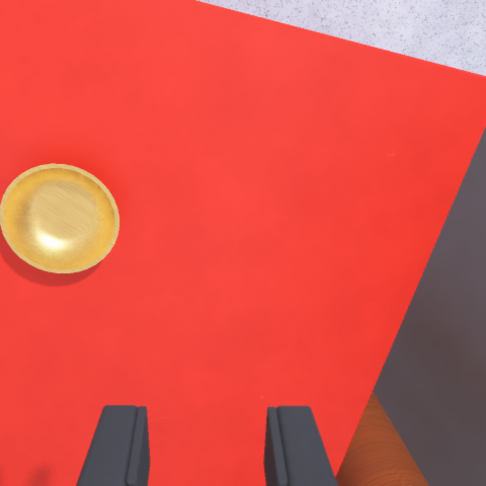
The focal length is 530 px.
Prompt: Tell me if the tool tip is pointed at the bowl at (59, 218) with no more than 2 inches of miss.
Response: No.

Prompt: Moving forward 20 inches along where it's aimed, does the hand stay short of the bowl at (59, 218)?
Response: No.

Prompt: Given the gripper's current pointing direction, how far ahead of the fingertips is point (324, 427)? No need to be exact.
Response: Still 11 inches.

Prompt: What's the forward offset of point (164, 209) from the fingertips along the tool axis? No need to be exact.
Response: Looks like 11 inches.

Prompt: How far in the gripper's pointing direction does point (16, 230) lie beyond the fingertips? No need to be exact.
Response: It's 10 inches.

